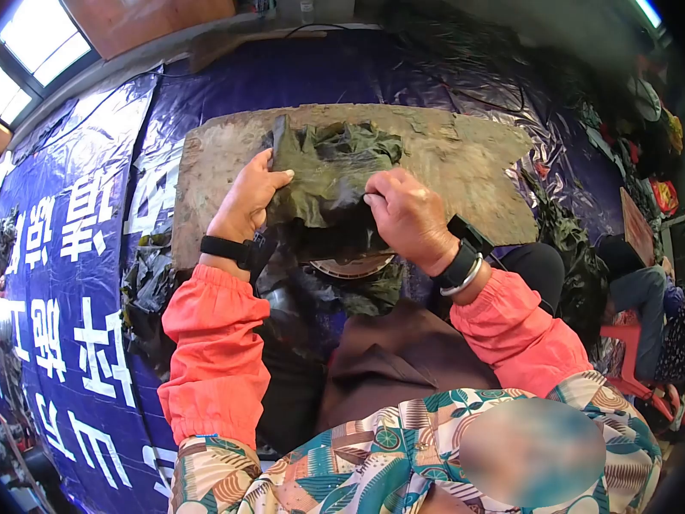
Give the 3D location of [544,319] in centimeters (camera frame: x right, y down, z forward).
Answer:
(25.5, 7.8, 25.4)

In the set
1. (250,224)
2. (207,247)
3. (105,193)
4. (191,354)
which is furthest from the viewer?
(105,193)

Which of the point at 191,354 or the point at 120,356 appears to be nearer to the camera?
the point at 191,354

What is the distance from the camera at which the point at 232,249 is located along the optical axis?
28.8 centimetres

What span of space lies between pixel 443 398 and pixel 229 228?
301 mm

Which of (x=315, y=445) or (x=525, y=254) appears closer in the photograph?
(x=315, y=445)

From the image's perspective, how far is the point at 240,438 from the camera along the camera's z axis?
0.645 ft

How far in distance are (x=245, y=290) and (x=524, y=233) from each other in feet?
1.693

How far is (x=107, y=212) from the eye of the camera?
2.508 ft

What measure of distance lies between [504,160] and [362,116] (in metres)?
0.319

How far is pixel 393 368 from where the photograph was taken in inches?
11.44

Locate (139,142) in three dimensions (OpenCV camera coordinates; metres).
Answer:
(-0.894, -0.507, 0.822)

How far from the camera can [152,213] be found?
2.599ft

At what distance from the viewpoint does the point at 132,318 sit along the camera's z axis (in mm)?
585

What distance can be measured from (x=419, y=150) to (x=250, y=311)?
0.391 m

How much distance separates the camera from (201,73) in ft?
2.940

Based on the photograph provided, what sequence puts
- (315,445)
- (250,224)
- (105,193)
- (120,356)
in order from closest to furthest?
(315,445), (250,224), (120,356), (105,193)

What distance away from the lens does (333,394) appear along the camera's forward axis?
0.318 m

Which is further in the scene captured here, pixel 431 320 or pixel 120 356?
pixel 120 356

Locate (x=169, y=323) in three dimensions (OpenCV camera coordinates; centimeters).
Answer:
(-19.9, 7.7, 24.9)

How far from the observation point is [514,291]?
0.859ft

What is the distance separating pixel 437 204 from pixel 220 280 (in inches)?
10.25

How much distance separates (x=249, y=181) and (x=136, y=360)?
882mm
